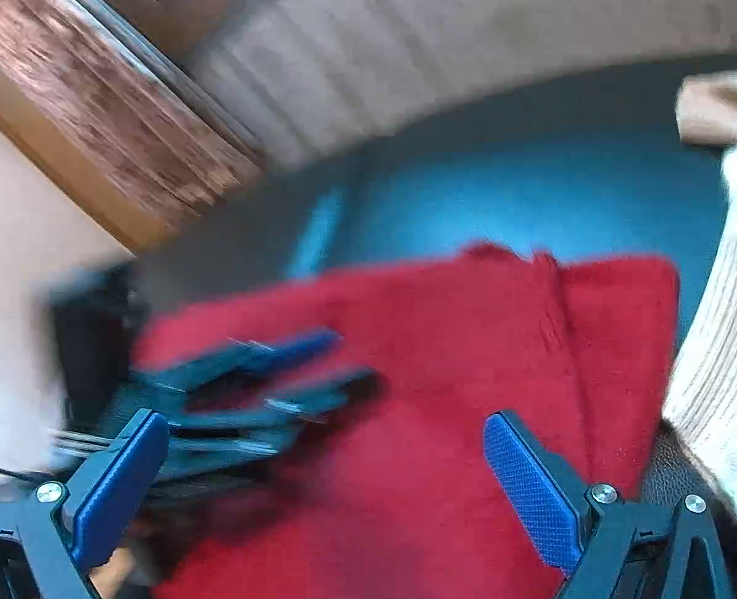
**Question:** How far is point column 574, row 375 from where the picture was taken, in millimetres?
**Answer:** approx. 154 mm

**Question:** Check whether the distance from the camera to point column 251, row 117 exceeds 400 mm. True or false?
**Answer:** true

**Question:** Judge whether point column 402, row 78 lies more than 1400 mm away from the camera. True or false?
**Answer:** false

